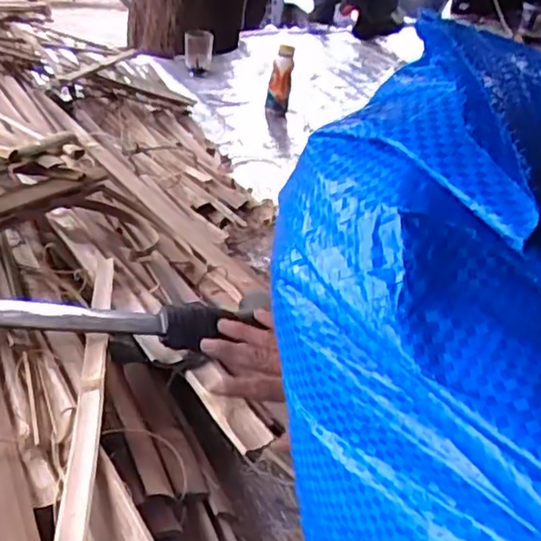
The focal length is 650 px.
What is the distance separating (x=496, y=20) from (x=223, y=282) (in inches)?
72.97

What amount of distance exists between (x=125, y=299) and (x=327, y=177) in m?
0.47

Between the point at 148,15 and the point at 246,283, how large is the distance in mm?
1038

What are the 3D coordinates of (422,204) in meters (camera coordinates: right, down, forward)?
(0.041, -0.018, 0.179)

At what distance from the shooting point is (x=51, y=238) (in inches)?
28.08

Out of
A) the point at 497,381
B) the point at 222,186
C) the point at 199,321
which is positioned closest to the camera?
the point at 497,381

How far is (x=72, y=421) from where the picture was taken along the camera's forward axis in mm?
477

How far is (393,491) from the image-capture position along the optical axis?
19.5cm

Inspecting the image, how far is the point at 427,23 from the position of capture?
234mm

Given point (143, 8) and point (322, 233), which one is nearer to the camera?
point (322, 233)

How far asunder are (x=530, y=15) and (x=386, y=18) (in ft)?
1.50

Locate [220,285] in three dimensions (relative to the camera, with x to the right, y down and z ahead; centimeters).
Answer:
(-5.8, 1.7, 74.8)

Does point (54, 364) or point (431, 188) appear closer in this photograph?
point (431, 188)

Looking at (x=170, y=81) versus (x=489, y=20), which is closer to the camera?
(x=170, y=81)

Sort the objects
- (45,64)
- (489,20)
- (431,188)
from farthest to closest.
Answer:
(489,20) > (45,64) > (431,188)

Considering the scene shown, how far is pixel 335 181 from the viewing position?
0.666 feet

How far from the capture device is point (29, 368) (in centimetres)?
51.8

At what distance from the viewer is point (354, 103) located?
58.78 inches

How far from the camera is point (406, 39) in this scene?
1.94 metres

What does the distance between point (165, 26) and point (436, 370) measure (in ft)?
5.12

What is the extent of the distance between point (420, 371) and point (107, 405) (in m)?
0.39

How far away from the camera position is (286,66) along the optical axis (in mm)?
1310

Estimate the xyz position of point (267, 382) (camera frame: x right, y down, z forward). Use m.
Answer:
(-0.002, 0.092, 0.531)
